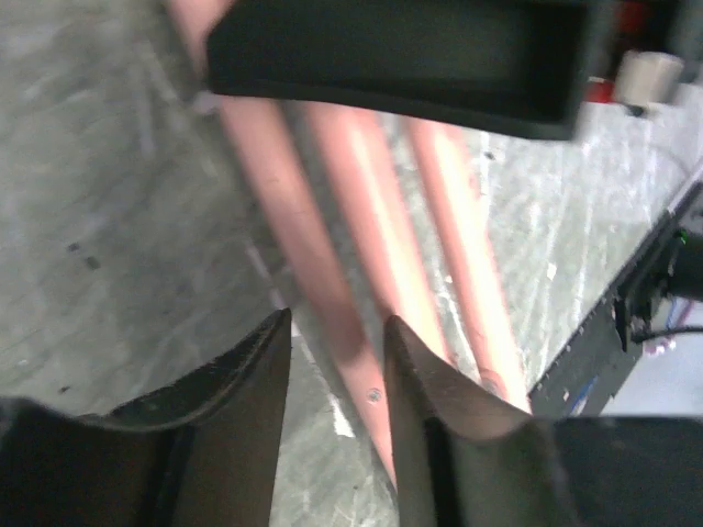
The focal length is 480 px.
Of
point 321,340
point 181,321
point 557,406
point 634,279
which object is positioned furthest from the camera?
point 634,279

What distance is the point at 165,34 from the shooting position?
0.128 meters

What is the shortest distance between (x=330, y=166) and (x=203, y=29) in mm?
44

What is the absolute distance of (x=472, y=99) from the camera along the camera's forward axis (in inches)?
3.75

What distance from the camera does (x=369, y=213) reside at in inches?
5.14

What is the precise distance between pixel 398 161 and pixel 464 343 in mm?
113

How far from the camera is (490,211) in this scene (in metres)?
0.244

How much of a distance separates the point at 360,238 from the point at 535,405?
25.4 cm

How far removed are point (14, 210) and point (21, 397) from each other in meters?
0.049

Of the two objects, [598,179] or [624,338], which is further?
[624,338]

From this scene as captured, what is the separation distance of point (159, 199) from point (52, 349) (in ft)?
0.161

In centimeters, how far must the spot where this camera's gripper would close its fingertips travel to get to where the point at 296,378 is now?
4.6

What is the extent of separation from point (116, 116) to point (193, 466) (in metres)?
0.099

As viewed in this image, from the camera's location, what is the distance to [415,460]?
2.92 inches

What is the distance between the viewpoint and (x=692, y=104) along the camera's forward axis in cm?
41.7

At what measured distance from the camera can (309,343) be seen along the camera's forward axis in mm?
184

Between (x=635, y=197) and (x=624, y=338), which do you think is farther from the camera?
(x=624, y=338)

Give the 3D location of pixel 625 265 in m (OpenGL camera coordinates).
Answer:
(0.230, -0.001, -0.391)

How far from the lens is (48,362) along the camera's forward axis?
126 mm

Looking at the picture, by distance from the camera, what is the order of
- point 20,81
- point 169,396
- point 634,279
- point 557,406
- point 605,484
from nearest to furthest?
point 605,484 → point 169,396 → point 20,81 → point 557,406 → point 634,279

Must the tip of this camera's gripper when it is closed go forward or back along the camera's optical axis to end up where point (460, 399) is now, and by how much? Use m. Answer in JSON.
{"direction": "back", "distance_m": 0.068}

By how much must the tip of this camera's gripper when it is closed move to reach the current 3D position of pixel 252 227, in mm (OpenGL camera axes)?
(-29, 30, -8)

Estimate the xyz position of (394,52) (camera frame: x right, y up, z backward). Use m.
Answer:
(0.009, 0.044, -0.099)

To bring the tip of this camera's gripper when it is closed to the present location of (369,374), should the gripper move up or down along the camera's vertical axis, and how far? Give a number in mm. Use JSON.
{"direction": "down", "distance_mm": 19}

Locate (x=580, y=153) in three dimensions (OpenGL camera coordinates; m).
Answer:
(0.145, 0.070, -0.297)

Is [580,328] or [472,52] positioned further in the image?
[580,328]

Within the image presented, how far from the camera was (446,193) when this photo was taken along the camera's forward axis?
0.136m
